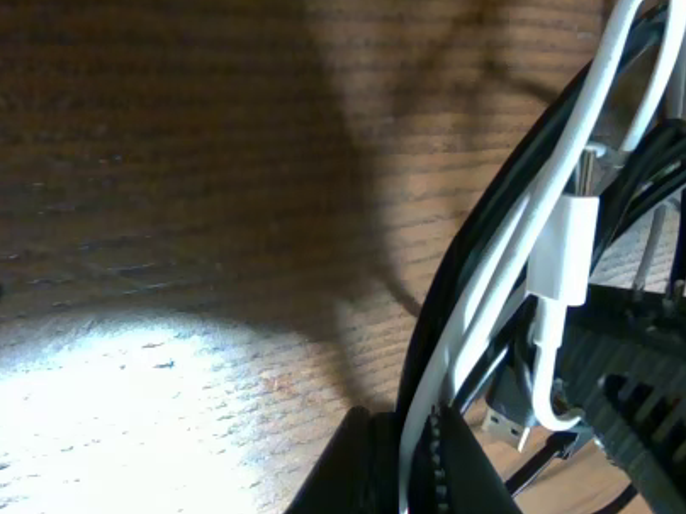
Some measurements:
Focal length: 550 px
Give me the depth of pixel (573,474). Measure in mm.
213 millimetres
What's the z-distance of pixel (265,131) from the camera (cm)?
8.2 centimetres
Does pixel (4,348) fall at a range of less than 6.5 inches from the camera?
yes
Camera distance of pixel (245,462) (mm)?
117 millimetres
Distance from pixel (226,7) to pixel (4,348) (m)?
0.055 metres
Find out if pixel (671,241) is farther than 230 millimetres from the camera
no
